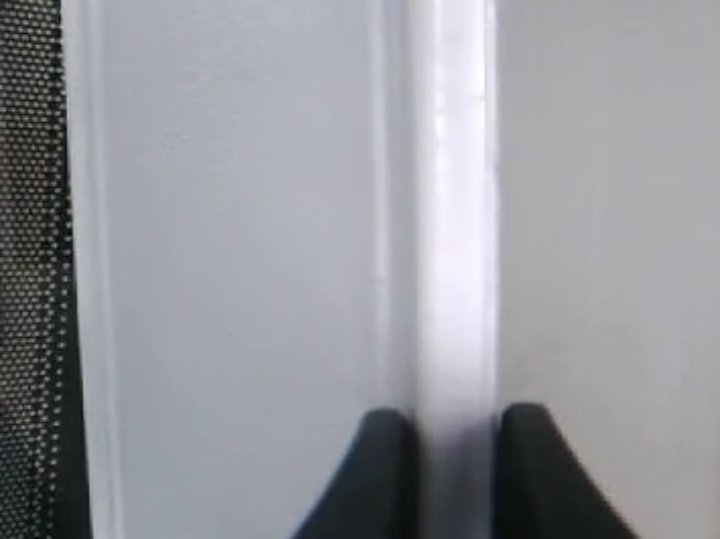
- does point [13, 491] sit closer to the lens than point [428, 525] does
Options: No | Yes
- No
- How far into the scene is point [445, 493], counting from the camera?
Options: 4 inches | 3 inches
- 4 inches
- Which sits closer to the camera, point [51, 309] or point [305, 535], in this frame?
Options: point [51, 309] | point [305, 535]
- point [305, 535]
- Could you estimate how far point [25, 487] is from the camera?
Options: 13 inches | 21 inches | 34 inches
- 13 inches
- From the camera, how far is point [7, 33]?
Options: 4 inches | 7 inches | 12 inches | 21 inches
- 12 inches
